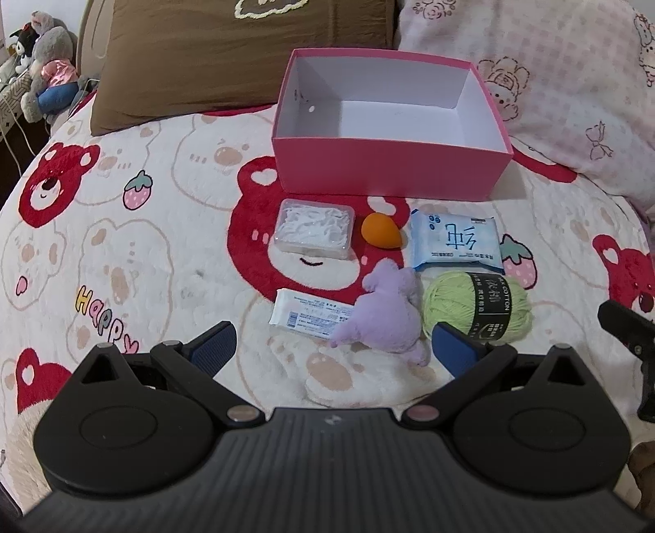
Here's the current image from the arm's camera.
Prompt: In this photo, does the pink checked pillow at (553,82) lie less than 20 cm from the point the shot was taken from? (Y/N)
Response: N

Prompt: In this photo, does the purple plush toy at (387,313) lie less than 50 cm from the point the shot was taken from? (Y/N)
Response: Y

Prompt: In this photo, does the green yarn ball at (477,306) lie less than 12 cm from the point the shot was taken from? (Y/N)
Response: N

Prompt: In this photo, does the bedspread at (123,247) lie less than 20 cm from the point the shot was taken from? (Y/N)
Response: N

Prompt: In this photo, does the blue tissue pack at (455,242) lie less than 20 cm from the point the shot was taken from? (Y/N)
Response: N

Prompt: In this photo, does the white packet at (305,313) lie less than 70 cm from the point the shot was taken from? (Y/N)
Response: Y

